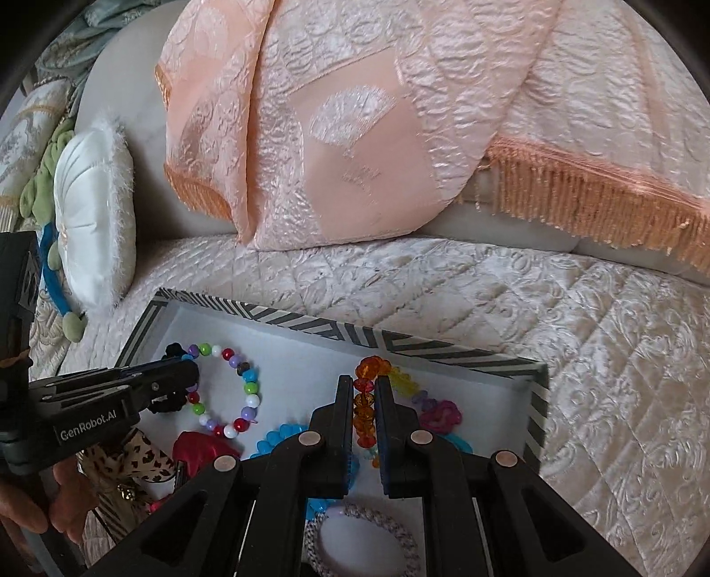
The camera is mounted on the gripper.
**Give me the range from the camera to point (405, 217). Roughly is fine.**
Roughly 18 cm

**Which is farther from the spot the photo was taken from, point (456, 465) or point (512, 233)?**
Point (512, 233)

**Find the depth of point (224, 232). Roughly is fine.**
Roughly 37 cm

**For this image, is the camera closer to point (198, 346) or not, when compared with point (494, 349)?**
No

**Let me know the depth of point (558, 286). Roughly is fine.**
Roughly 16 cm

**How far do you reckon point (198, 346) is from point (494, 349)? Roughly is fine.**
Roughly 23 cm

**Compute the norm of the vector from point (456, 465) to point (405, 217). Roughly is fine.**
Roughly 17 cm

